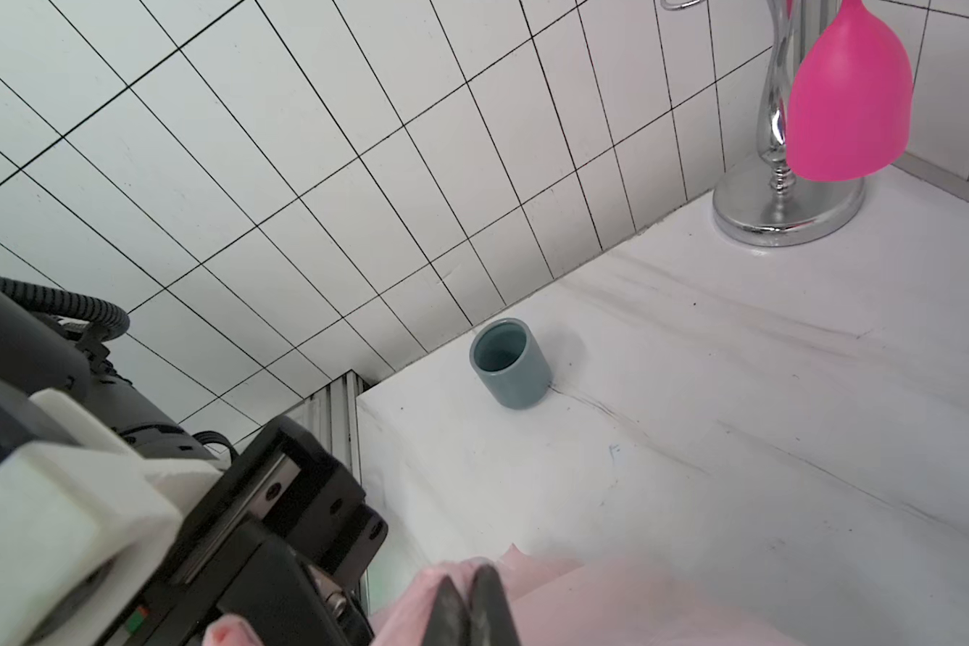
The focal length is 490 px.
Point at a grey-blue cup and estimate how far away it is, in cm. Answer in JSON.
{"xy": [512, 389], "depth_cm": 54.3}
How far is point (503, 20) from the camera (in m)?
0.51
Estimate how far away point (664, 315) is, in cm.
55.6
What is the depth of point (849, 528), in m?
0.37
